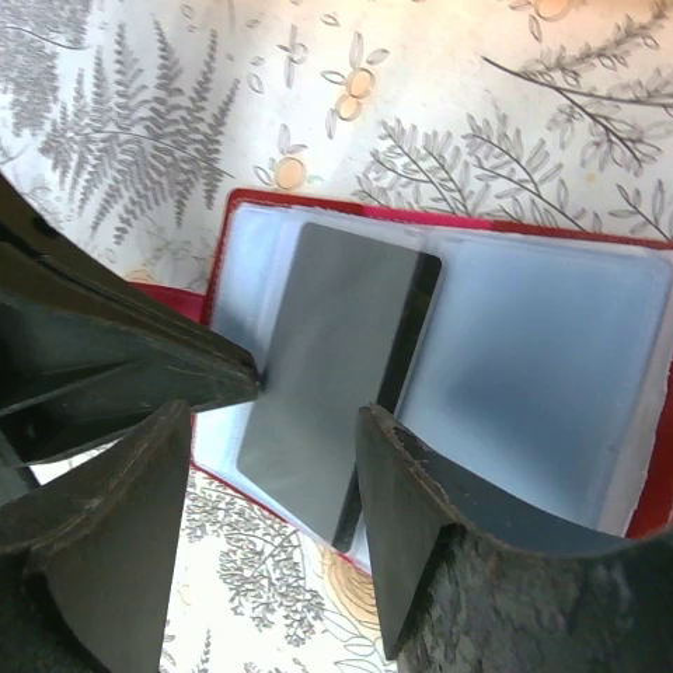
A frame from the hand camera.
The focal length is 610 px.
Query: What is the depth value of the grey credit card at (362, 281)? Answer in inches.
Result: 7
Query: left or right to line up w/ the grey credit card?
Result: right
